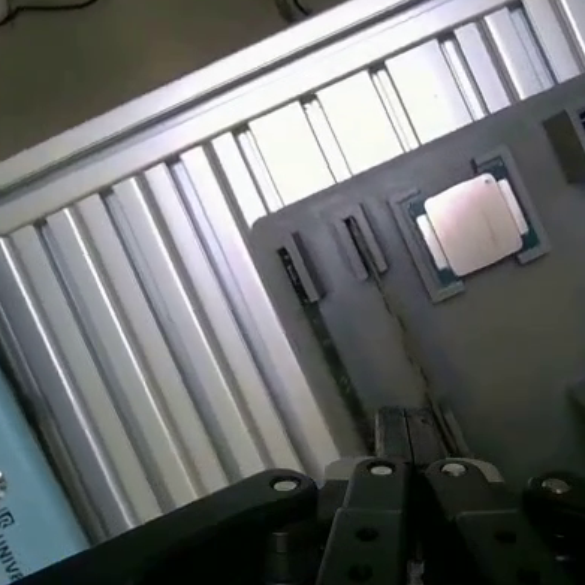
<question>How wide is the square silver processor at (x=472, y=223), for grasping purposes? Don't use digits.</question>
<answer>five centimetres</answer>
